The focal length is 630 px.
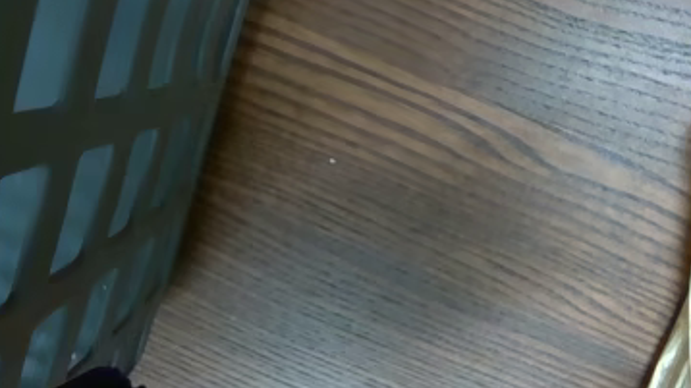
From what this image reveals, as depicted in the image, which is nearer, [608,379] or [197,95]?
[197,95]

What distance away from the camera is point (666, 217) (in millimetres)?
224

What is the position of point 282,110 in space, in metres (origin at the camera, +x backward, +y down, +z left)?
(-0.246, -0.032, 0.023)

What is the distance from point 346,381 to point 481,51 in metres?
0.144

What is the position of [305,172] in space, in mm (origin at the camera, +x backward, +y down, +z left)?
(-249, -8, 14)

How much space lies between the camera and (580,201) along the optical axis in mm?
230

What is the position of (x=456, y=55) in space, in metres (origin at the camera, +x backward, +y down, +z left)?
(-0.229, -0.052, -0.041)

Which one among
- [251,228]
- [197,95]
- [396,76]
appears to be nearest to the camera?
[197,95]

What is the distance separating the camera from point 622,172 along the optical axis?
8.84 inches

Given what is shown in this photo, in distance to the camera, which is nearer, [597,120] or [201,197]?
[597,120]

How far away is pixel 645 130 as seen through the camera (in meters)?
0.220

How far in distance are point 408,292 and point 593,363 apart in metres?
0.080

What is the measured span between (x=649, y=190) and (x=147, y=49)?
17.8cm

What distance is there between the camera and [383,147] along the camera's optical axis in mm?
241

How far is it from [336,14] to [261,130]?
0.173ft

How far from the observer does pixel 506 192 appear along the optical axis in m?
0.235

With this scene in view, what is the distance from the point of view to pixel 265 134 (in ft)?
0.818

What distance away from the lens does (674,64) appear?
21.4 cm

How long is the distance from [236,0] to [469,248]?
4.89 inches

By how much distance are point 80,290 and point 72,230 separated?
21 mm

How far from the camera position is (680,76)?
8.42 inches

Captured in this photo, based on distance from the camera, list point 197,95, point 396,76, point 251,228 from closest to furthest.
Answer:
point 197,95 < point 396,76 < point 251,228

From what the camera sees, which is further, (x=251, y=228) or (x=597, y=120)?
(x=251, y=228)
